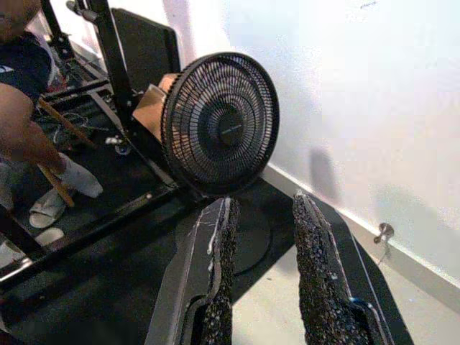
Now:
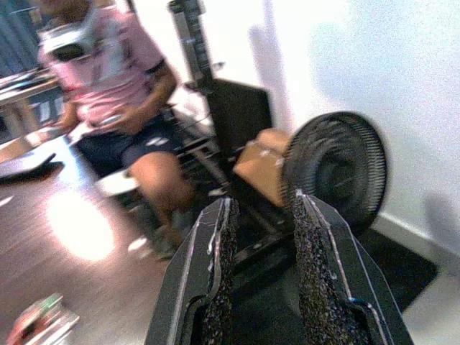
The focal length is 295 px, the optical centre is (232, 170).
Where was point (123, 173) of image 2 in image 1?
out of view
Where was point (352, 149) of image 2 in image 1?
[243, 96]
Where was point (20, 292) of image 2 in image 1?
out of view
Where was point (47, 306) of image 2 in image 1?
out of view
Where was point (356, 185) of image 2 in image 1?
[245, 134]
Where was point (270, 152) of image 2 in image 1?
hidden
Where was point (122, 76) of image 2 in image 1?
out of view
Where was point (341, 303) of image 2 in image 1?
on the gripper
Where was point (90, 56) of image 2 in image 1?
out of view
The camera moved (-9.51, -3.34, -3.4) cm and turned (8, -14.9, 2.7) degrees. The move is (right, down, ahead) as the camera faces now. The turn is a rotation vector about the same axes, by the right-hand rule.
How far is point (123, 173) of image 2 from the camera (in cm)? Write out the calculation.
In image 1: out of view, so can't triangulate
Depth by eye ~ 103.3 cm
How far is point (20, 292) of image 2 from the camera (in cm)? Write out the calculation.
In image 1: out of view, so can't triangulate
Depth by eye ~ 30.9 cm
